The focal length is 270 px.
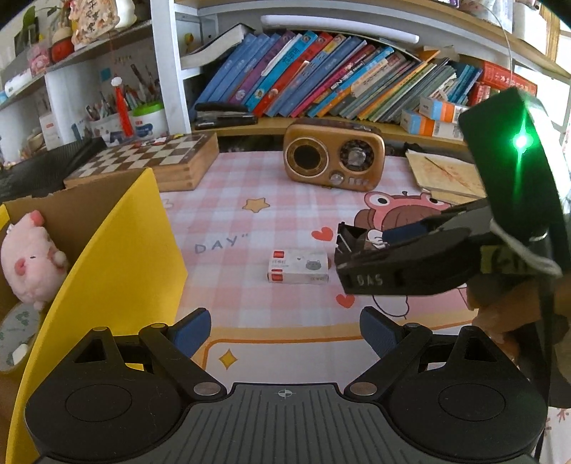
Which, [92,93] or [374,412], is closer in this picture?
[374,412]

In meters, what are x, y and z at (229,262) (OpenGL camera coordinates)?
(-0.058, -0.016, -0.269)

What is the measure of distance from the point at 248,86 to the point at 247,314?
464 mm

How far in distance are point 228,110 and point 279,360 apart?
18.77 inches

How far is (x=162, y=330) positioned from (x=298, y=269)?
158 millimetres

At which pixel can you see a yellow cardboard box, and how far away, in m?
[118, 250], 0.138 m

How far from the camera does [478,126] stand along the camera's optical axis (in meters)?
0.077

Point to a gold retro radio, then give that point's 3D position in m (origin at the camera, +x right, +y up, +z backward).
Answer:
[333, 155], at (0.062, 0.121, -0.336)

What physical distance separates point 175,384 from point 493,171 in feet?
0.438

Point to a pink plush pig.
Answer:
(30,257)

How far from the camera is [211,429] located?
45 millimetres

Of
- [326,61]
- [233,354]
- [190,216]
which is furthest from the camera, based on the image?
[326,61]

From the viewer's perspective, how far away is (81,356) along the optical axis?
6.4 cm

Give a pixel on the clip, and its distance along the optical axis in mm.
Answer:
(348, 235), 243 mm

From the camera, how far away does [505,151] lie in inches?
2.82

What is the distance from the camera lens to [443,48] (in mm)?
417

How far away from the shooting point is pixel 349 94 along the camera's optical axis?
1.578 feet

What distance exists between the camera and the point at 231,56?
1.431 feet

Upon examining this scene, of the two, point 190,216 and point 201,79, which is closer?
point 190,216

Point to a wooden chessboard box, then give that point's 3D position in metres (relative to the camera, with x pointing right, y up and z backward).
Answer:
(150,160), at (-0.217, 0.136, -0.368)

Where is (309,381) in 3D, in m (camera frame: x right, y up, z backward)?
(0.017, -0.098, -0.176)

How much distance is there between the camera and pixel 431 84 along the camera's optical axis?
1.426 feet
